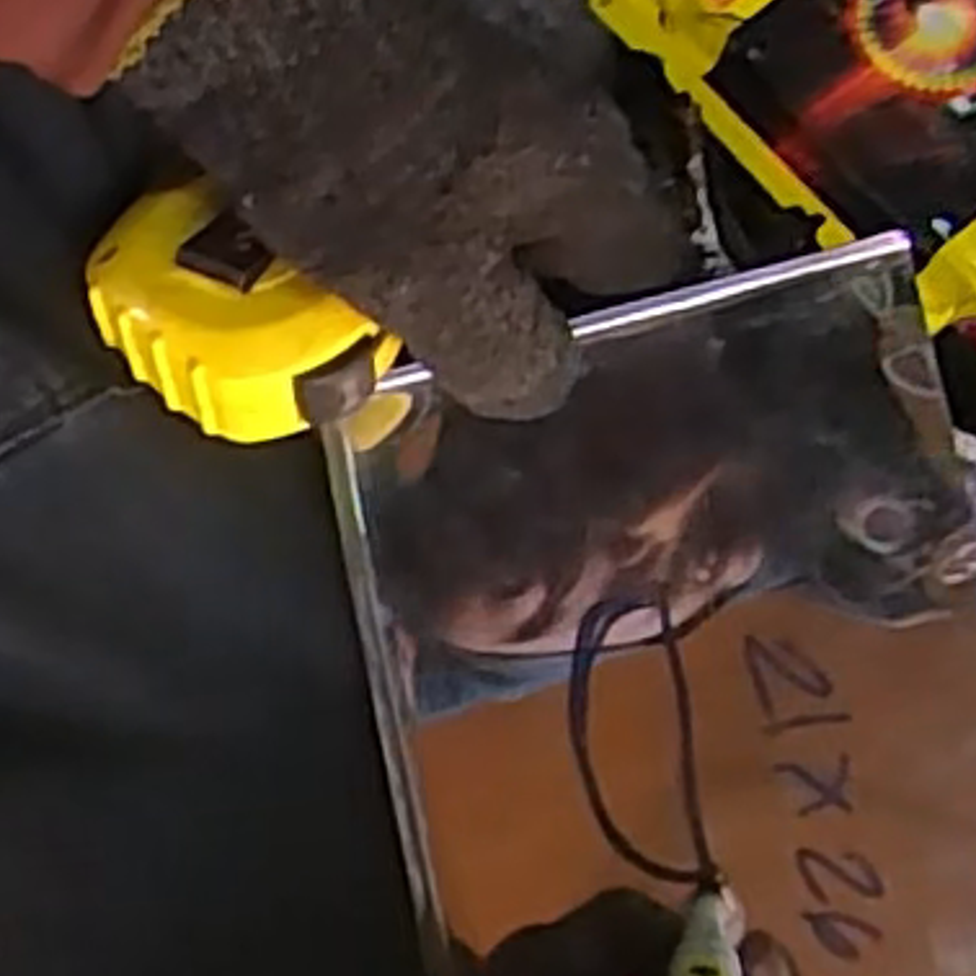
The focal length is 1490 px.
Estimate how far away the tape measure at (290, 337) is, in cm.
34.0
